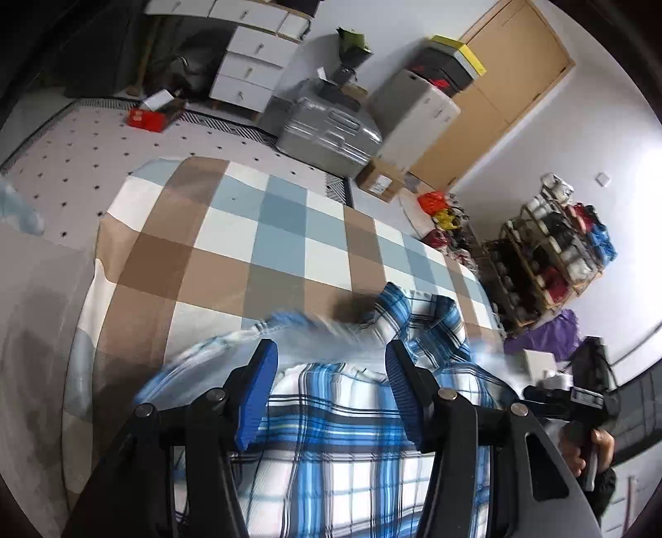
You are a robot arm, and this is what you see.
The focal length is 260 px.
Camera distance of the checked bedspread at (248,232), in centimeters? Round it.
That's 25 cm.
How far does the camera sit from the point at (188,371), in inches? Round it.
The point at (188,371) sits about 6 in away.
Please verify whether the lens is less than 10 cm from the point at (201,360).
Nope
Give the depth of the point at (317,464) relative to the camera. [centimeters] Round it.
I'd estimate 15 cm.
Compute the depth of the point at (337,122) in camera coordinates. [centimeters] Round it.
That's 95 cm.
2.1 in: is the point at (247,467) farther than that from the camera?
Yep
